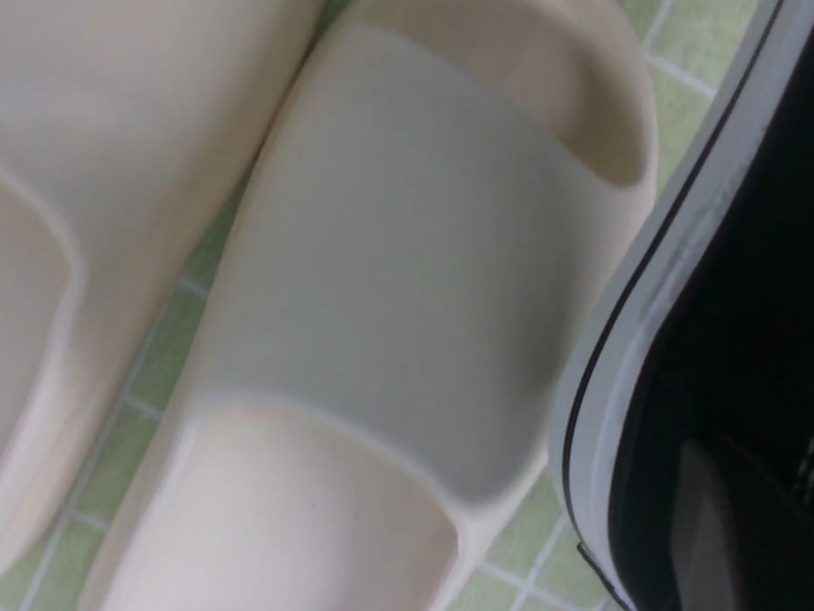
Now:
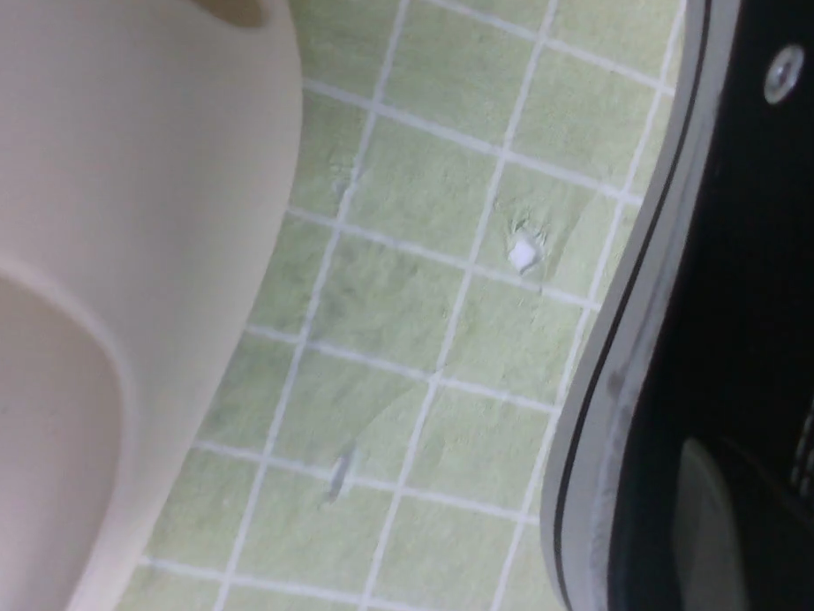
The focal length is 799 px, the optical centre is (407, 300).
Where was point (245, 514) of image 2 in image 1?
out of view
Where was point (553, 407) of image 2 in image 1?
hidden
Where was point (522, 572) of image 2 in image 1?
out of view
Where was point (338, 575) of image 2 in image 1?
out of view
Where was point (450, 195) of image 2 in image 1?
hidden
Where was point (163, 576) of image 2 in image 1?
out of view
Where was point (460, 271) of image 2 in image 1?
hidden
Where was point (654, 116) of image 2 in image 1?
out of view
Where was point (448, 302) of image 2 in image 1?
hidden
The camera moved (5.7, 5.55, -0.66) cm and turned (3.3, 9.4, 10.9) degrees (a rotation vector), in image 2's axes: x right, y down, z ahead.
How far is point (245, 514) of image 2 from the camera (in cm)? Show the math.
Same point in image 1: out of view, so can't triangulate
Estimated depth ≈ 27.7 cm
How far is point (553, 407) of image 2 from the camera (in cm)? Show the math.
Same point in image 1: hidden, so can't triangulate
Estimated depth ≈ 30.0 cm
